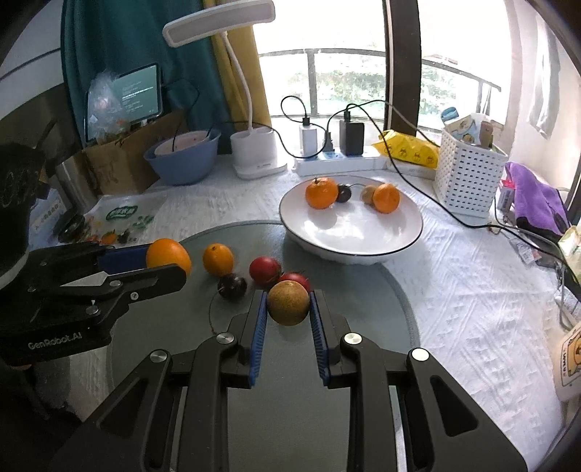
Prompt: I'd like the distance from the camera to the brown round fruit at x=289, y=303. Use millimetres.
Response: about 110 millimetres

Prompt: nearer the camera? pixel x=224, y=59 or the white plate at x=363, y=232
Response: the white plate at x=363, y=232

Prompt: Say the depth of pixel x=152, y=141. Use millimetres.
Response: about 404 millimetres

